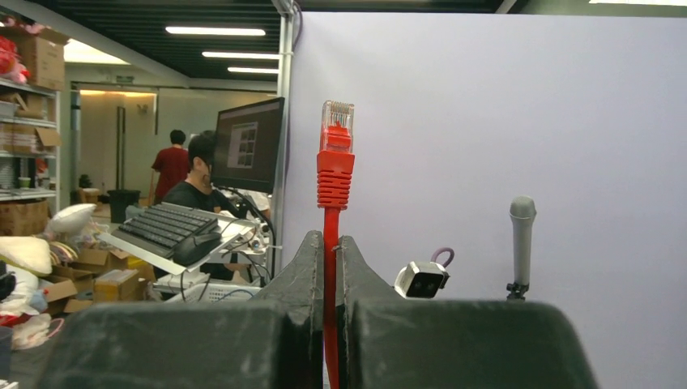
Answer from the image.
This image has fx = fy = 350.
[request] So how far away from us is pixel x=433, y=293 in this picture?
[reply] ~44.7 centimeters
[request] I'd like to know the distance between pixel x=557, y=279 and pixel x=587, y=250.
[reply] ~9.5 centimeters
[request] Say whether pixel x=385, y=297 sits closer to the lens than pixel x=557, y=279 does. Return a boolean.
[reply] true
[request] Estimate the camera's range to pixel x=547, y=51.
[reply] ~78.2 centimeters
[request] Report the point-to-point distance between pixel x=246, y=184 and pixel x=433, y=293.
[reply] ~51.9 centimeters
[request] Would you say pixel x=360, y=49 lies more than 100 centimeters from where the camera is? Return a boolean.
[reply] false
